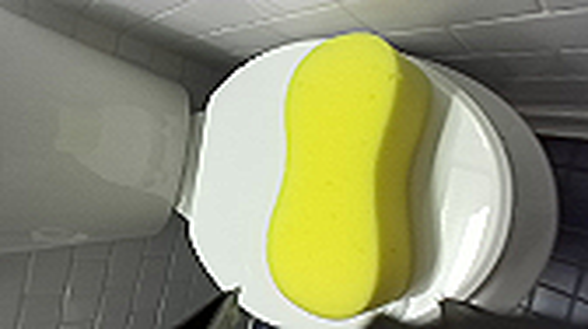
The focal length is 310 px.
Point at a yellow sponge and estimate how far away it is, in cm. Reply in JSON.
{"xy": [341, 257], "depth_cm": 24.4}
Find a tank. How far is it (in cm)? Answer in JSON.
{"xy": [96, 113], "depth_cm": 51.4}
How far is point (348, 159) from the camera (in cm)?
25.0
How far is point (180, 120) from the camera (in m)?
0.62
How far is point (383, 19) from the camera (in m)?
0.34
